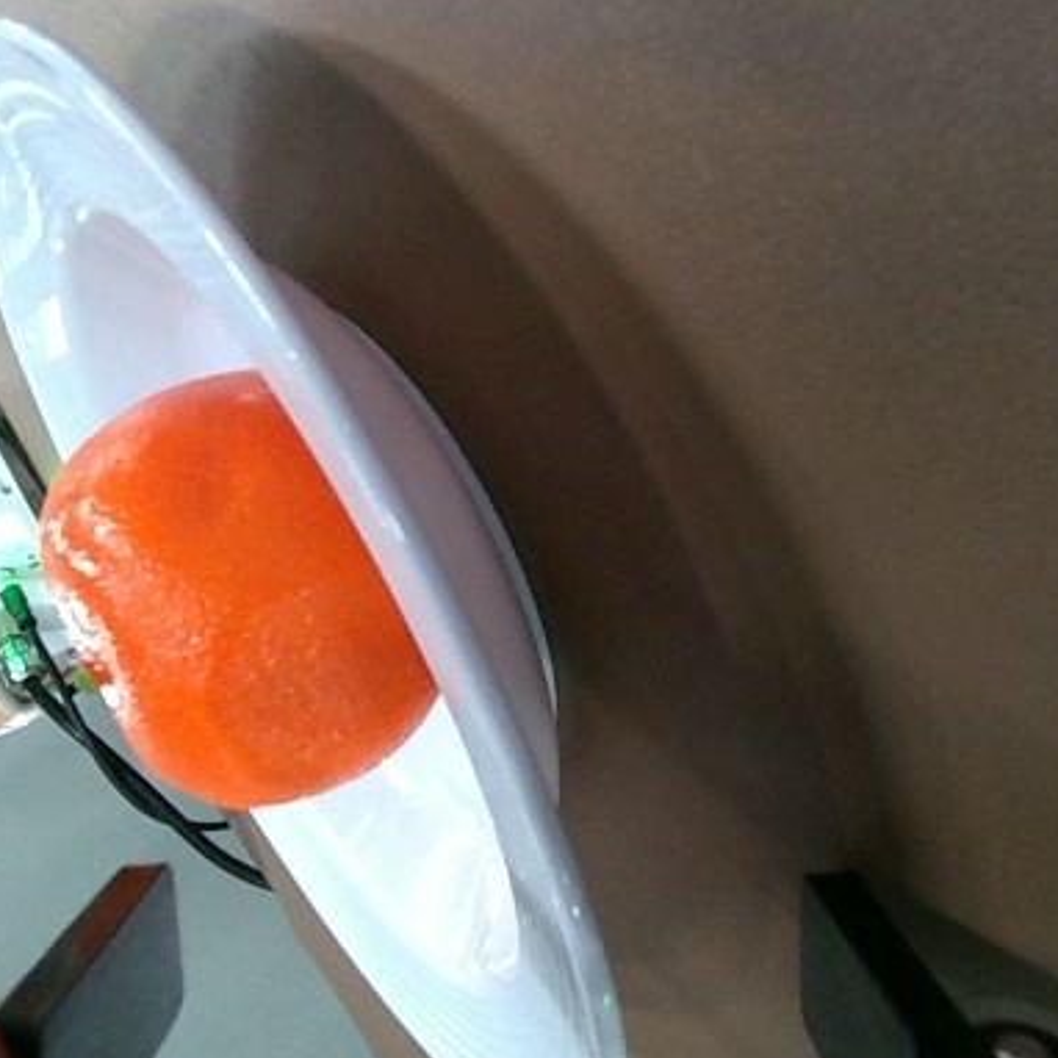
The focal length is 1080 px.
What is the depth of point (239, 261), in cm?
10.9
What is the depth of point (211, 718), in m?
0.154
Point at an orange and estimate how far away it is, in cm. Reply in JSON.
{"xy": [211, 571], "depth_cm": 15.2}
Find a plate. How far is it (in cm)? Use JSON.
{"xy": [433, 862], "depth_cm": 22.4}
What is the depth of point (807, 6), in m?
0.086
